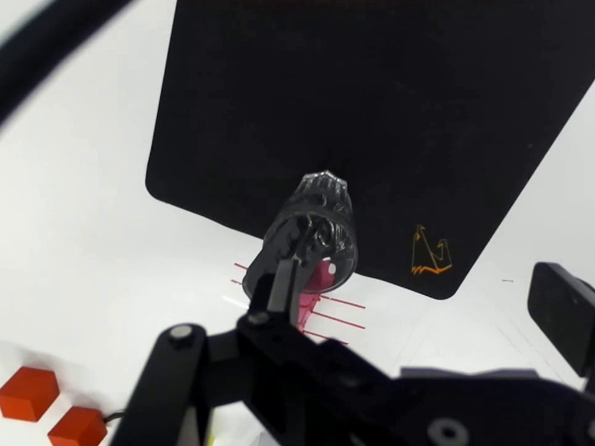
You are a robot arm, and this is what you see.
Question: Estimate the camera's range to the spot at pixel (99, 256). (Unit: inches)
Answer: 20.9 in.

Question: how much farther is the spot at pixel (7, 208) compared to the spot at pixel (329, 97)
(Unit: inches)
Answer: 4.6 in.

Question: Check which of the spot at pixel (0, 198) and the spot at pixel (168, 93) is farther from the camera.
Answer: The spot at pixel (0, 198).

